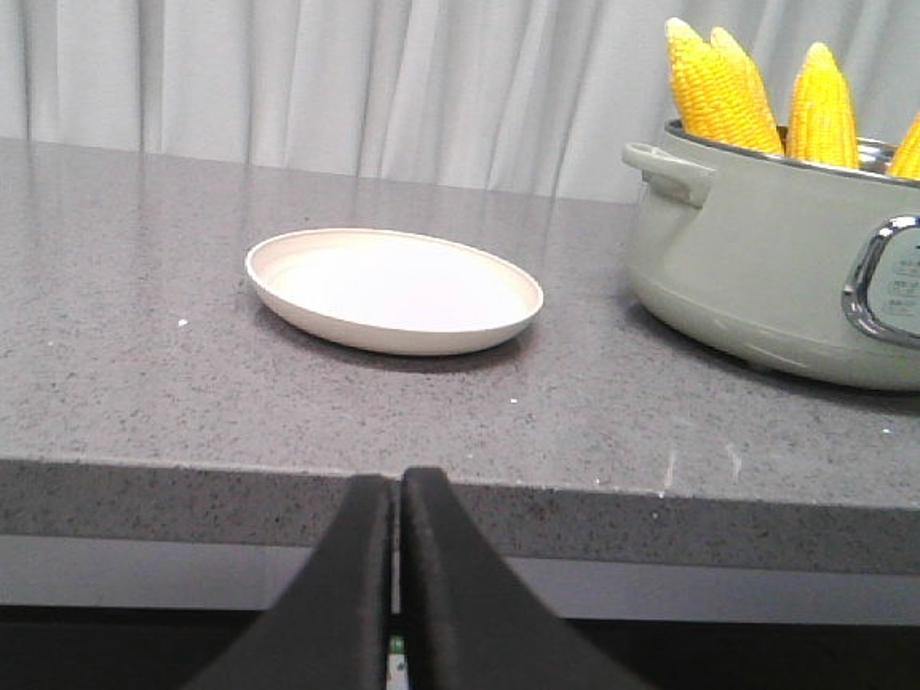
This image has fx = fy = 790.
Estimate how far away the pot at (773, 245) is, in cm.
47.7
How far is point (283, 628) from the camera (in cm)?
7.6
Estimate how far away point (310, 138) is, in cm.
93.2
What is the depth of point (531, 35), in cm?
89.6
